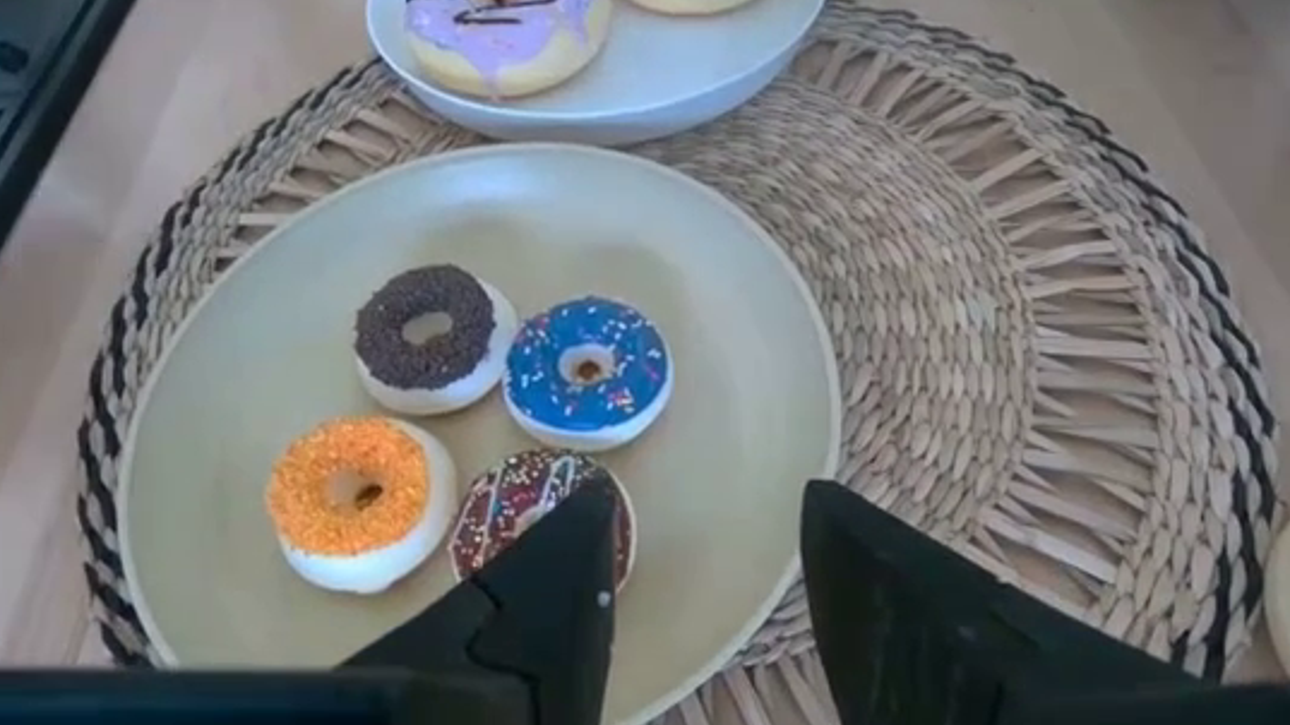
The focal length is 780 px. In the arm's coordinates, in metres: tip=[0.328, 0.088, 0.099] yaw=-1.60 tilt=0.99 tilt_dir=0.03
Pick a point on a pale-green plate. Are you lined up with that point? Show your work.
Pale-green plate: pixel (757, 457)
Spot straight below the gripper: (717, 722)
Offset right in the image: about 0.015 m
Offset up in the image: about 0.068 m
Image right, in the arm's axes = (cos(yaw), sin(yaw)) = (cos(-1.60), sin(-1.60)) = (-0.029, -1.000)
Image up, in the arm's axes = (-sin(yaw), cos(yaw)) = (1.000, -0.029)
Move = offset right * image right + offset up * image up = 0.015 * (-0.029, -1.000) + 0.068 * (1.000, -0.029) = (0.068, -0.017) m
Target = tip + move = (0.328, 0.088) + (0.068, -0.017) = (0.396, 0.071) m
Length of the move = sqrt(0.068^2 + (-0.017)^2) = 0.070 m
Lined up (within 0.02 m)? 0.070 >= 0.02, so no
